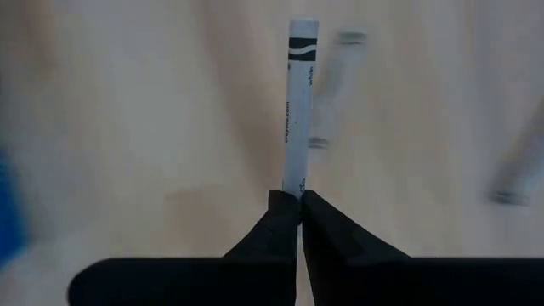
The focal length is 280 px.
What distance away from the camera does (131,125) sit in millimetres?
192

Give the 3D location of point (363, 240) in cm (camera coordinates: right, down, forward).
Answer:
(2.1, 2.1, 6.6)

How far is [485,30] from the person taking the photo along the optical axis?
0.145m

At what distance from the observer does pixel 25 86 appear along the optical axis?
0.659ft

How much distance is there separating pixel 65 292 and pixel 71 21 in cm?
21.8

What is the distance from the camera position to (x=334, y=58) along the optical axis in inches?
6.32

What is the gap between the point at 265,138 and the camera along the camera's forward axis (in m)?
0.177

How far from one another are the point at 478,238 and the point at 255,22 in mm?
187

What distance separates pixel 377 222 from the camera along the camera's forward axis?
17.5 centimetres

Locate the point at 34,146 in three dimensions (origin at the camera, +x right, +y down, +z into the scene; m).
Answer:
(-0.185, -0.006, 0.210)

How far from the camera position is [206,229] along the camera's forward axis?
0.198 meters

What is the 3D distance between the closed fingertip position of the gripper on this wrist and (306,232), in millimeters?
20

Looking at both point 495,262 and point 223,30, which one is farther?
point 223,30

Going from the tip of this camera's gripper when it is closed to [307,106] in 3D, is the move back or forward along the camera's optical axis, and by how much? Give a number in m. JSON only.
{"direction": "back", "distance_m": 0.019}

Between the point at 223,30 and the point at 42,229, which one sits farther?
the point at 42,229

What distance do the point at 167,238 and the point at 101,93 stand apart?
113 mm

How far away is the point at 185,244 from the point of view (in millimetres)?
203

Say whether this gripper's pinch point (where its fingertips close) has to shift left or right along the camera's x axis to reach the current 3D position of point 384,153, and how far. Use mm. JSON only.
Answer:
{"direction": "right", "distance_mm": 55}

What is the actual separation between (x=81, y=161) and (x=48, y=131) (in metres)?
0.034

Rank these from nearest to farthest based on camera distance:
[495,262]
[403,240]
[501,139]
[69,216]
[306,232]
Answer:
[495,262] < [306,232] < [501,139] < [403,240] < [69,216]

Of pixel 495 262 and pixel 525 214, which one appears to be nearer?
pixel 495 262

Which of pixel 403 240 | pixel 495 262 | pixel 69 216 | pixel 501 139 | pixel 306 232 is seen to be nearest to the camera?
pixel 495 262

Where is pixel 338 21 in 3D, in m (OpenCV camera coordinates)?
(0.036, -0.076, 0.156)

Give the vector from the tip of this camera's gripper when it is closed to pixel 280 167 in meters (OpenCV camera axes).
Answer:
(-0.007, -0.010, 0.070)

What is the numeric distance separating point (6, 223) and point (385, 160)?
29.0 cm

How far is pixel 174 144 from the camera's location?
18.9 cm

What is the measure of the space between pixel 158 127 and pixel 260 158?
0.074m
